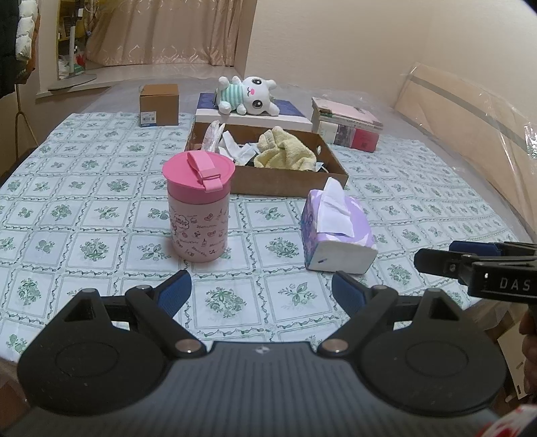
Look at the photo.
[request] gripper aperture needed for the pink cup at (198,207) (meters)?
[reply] Roughly 0.078 m
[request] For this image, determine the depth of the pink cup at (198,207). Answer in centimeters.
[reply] Roughly 29.3 cm
